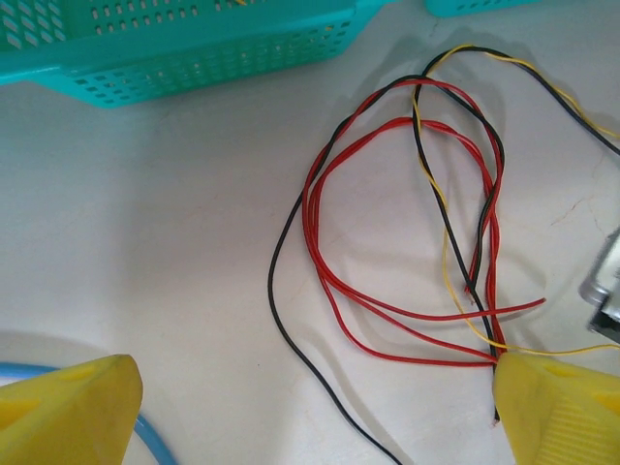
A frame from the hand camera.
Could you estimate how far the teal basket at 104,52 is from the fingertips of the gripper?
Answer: The fingertips are 170 mm from the teal basket at 104,52.
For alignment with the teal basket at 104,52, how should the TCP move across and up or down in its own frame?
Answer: The alignment correction needed for the teal basket at 104,52 in the gripper's own frame is 97 mm left and 71 mm up.
